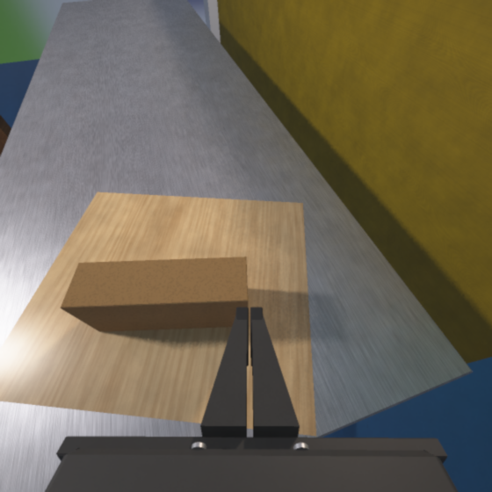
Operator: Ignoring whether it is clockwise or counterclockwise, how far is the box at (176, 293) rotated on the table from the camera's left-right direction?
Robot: ~2 degrees.
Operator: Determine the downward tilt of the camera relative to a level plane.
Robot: ~55 degrees.
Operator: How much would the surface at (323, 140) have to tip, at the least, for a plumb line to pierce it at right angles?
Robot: ~90 degrees.
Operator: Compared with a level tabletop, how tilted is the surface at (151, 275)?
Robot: ~0 degrees.
